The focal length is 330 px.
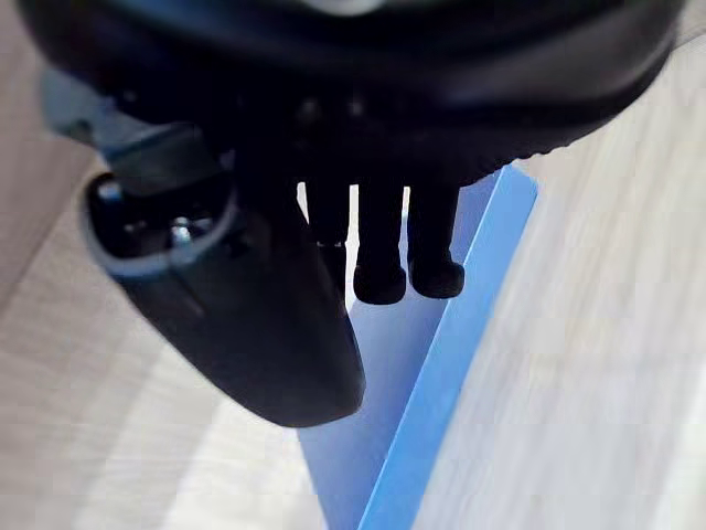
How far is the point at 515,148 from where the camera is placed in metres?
0.062

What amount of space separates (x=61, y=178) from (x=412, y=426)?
0.385 metres

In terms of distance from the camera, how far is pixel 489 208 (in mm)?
221

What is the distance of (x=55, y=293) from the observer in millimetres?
354

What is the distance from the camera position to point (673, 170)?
0.566 feet

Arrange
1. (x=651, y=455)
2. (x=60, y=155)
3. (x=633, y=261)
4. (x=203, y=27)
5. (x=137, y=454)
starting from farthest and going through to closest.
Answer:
(x=137, y=454) → (x=60, y=155) → (x=633, y=261) → (x=651, y=455) → (x=203, y=27)

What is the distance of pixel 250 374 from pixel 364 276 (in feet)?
0.185

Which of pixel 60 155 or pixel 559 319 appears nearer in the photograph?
pixel 559 319

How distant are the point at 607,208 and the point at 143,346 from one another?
0.447m

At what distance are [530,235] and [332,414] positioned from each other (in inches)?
8.47

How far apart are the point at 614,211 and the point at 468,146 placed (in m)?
0.188

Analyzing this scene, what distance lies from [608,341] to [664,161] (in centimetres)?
10.4

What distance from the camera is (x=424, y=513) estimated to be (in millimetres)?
220

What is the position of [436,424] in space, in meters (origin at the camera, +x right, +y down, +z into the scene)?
(0.046, 0.095, 0.202)

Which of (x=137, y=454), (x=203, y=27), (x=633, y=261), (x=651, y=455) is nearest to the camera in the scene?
(x=203, y=27)

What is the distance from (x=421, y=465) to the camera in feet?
0.648

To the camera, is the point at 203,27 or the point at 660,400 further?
the point at 660,400

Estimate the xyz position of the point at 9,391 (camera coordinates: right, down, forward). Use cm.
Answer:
(-37.1, 13.2, 34.4)

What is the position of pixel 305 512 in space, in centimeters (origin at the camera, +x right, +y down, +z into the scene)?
(-6.5, 29.2, 39.6)

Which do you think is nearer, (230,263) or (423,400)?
(230,263)

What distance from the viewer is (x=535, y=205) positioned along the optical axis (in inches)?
10.16

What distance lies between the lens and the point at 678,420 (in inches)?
5.03

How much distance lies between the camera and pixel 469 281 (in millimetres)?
214
